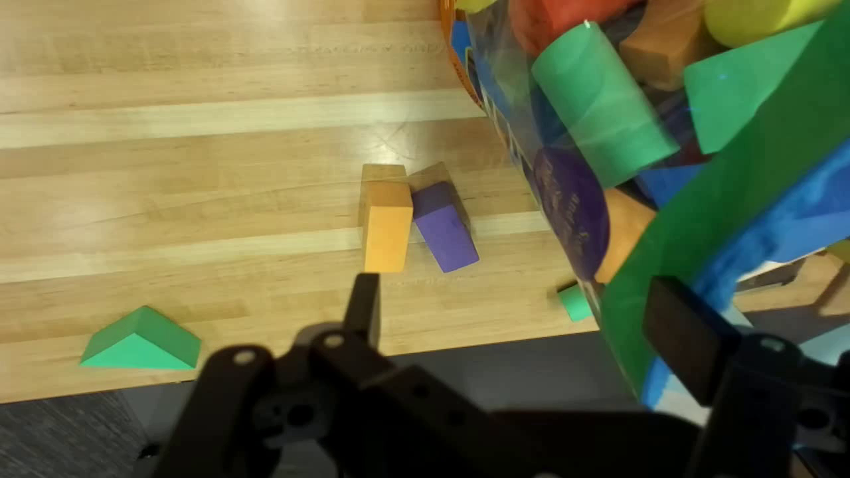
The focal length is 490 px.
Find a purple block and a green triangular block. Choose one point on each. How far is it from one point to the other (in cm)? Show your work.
Purple block: pixel (446, 229), depth ≈ 43.4 cm
Green triangular block: pixel (140, 340), depth ≈ 45.8 cm
Gap in the image plane ≈ 30.5 cm
Depth gap = 45.8 - 43.4 = 2.4 cm
Total distance = sqrt(gap in the image plane^2 + depth gap^2) = sqrt(30.5^2 + 2.4^2) = 30.6 cm
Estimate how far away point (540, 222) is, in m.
0.494
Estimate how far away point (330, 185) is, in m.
0.432
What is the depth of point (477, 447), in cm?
7.5
